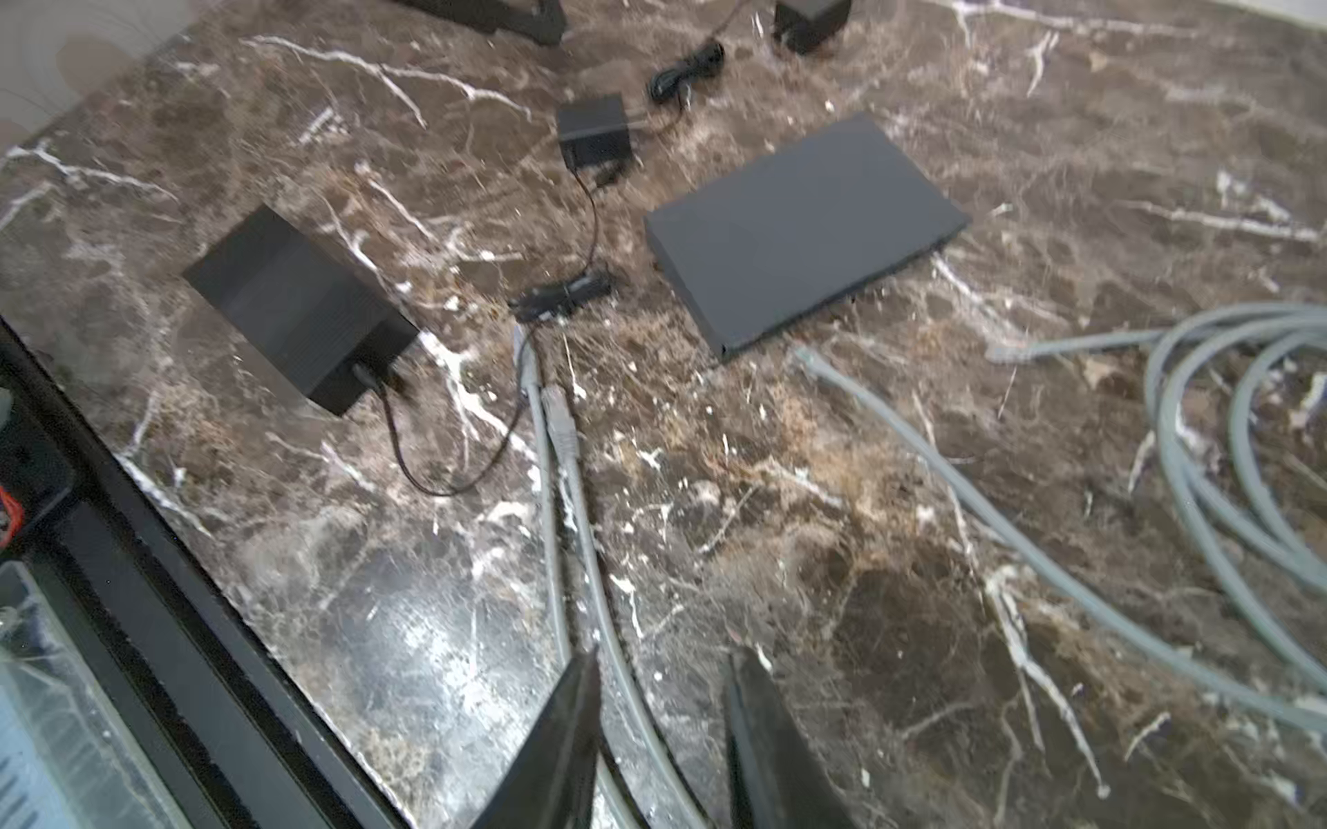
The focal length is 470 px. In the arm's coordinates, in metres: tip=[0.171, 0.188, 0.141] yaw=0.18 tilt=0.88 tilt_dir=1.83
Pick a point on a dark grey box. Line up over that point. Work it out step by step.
Dark grey box: pixel (822, 217)
Going straight down, the gripper lands at: (686, 649)
Offset right in the image ≈ 0.086 m
Offset up in the image ≈ 0.214 m
Image right, in the arm's axes = (cos(yaw), sin(yaw)) = (cos(0.18), sin(0.18)) = (0.984, 0.179)
Image up, in the arm's axes = (-sin(yaw), cos(yaw)) = (-0.179, 0.984)
Move = offset right × image right + offset up × image up = 0.086 × (0.984, 0.179) + 0.214 × (-0.179, 0.984) = (0.046, 0.226) m
Goal = tip + move = (0.171, 0.188) + (0.046, 0.226) = (0.217, 0.414) m
Distance to move = √(0.046² + 0.226²) = 0.231 m
Lined up already (within 0.02 m)? 0.231 ≥ 0.02, so no
